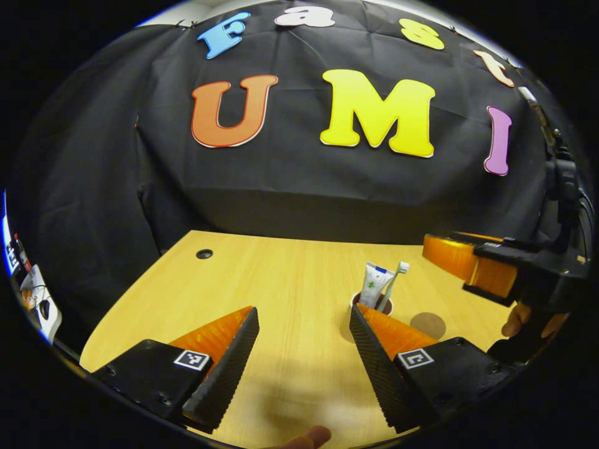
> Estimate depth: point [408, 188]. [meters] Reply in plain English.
The camera sees point [408, 188] at a depth of 0.55 m.
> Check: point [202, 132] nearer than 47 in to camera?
yes
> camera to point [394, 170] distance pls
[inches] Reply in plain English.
Point [394, 170] is at a depth of 21 in.
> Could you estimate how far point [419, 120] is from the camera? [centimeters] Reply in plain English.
Point [419, 120] sits 44 cm from the camera.
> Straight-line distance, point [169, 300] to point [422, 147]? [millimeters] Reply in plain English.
The real-world distance between point [169, 300] and point [422, 147] is approximately 857 mm.
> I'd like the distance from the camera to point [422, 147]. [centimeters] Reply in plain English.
The camera sees point [422, 147] at a depth of 48 cm.
